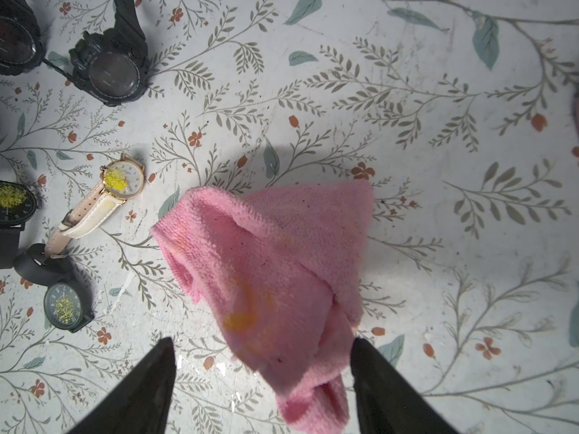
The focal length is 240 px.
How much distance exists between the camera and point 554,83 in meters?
0.171

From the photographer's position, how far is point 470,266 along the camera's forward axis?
6.68 inches

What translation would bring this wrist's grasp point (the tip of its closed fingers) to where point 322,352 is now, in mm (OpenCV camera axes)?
(24, 9, 20)

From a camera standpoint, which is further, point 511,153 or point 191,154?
point 191,154

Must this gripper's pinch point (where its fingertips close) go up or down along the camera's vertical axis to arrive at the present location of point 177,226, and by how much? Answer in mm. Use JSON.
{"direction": "up", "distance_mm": 43}

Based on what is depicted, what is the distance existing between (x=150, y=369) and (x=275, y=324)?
54mm

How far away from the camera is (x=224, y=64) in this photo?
204mm

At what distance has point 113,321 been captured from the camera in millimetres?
203

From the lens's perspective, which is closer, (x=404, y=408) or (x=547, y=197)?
(x=404, y=408)

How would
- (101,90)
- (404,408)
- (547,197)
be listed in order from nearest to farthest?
(404,408), (547,197), (101,90)

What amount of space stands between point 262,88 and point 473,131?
0.154 m

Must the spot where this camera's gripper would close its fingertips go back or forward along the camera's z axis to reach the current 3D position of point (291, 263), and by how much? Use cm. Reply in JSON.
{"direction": "forward", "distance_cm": 3.0}

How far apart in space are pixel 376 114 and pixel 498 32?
0.298 ft

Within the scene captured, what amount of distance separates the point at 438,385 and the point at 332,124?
7.04 inches

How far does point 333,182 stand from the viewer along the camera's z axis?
18.5cm

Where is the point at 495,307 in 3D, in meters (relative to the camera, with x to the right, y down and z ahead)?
(0.127, 0.053, 0.166)

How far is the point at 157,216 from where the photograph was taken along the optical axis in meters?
0.204

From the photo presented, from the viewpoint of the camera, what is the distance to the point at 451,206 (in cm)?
17.4

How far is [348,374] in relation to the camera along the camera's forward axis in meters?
0.175

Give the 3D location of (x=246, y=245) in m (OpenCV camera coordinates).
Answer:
(-0.025, 0.015, 0.140)

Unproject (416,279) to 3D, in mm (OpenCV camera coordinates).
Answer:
(84, 39, 173)

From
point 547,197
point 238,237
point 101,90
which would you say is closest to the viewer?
point 238,237

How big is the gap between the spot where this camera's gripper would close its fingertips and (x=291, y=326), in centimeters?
1.8

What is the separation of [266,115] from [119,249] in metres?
0.170

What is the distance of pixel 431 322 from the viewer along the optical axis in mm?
171

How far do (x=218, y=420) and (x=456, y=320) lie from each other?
18.2cm
